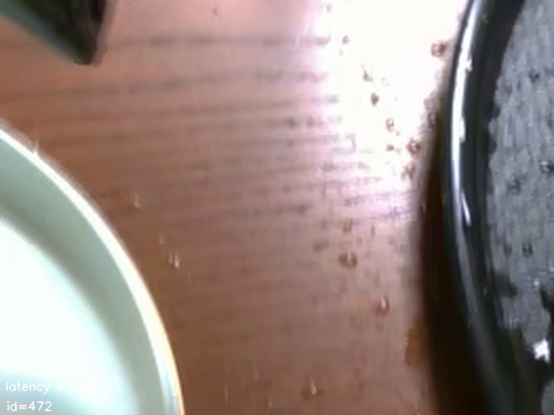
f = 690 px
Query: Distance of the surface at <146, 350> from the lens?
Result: approximately 15.6 cm
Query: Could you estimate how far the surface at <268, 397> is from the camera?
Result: approximately 17.3 cm
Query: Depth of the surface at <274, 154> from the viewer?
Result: approximately 19.5 cm
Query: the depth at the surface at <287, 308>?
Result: approximately 18.0 cm
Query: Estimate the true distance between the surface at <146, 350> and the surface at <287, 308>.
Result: approximately 4.0 cm
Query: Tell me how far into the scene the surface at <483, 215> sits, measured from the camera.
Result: approximately 18.3 cm
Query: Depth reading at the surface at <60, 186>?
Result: approximately 16.4 cm
